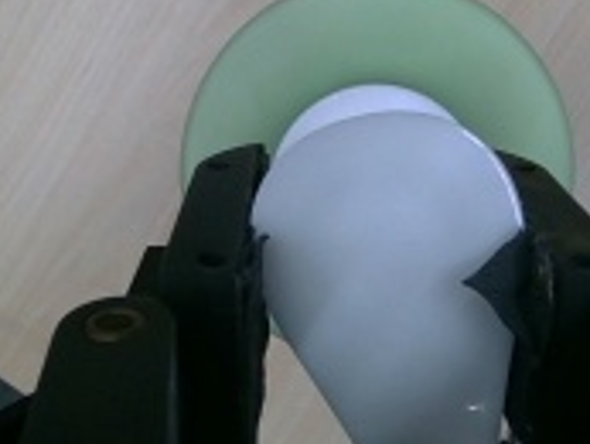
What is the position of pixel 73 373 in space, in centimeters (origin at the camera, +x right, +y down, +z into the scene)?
(-1.9, 1.3, 6.6)

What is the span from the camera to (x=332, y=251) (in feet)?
0.31

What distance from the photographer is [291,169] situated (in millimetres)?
95

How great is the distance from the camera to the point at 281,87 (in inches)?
5.93

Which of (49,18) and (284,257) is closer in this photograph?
(284,257)

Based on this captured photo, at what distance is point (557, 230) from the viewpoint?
0.09 m

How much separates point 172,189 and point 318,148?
1.045ft

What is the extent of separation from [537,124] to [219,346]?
89 millimetres

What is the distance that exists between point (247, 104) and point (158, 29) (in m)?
0.26

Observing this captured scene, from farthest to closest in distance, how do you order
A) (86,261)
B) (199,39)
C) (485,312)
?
1. (86,261)
2. (199,39)
3. (485,312)

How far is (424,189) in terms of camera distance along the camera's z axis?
0.09 meters

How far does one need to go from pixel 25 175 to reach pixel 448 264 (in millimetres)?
370

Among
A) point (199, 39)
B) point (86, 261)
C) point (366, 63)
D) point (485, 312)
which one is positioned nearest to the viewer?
point (485, 312)

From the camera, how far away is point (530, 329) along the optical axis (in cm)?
8.5

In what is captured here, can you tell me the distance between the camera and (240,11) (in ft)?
1.25

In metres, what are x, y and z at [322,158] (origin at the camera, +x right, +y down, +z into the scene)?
(0.003, -0.008, 0.094)

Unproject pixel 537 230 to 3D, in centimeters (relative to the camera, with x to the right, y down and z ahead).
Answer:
(2.8, 0.1, 8.7)

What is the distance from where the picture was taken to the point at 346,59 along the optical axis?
14.5 centimetres

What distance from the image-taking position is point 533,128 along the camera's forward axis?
0.14 m

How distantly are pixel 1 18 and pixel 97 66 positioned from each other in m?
0.06

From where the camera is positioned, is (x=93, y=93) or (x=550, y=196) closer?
(x=550, y=196)

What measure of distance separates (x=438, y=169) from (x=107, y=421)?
51 millimetres

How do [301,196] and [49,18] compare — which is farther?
[49,18]
